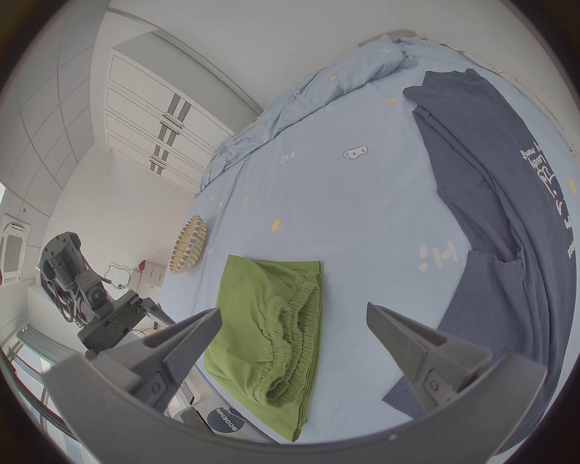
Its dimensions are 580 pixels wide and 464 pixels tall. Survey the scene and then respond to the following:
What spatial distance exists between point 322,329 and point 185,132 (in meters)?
1.846

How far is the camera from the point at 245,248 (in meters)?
0.404

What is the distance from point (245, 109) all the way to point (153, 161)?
146.2 centimetres

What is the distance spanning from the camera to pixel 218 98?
1099 millimetres

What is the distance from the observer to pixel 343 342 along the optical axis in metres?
0.174

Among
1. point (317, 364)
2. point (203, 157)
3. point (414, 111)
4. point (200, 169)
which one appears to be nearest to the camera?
point (317, 364)

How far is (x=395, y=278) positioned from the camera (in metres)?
0.169

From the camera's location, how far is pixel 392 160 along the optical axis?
0.234 meters

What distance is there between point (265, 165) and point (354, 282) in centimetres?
49.8

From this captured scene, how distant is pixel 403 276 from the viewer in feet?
0.538

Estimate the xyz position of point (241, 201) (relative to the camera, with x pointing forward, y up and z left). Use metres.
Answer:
(0.545, 0.108, 0.175)

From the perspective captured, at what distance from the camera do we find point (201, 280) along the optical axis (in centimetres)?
50.8

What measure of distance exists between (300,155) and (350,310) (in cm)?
40.0

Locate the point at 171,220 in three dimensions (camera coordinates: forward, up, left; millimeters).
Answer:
(2440, 207, 2150)

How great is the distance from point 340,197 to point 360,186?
0.134ft

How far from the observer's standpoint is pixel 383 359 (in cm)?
13.6

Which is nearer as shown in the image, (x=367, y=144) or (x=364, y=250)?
(x=364, y=250)

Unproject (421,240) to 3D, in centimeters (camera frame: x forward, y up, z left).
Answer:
(16.4, -1.0, -16.8)

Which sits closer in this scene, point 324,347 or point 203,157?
point 324,347

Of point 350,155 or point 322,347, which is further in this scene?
point 350,155

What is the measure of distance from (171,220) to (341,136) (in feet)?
10.170

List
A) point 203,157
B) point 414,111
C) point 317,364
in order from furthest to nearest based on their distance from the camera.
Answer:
point 203,157 → point 414,111 → point 317,364

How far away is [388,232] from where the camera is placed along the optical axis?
0.650 ft
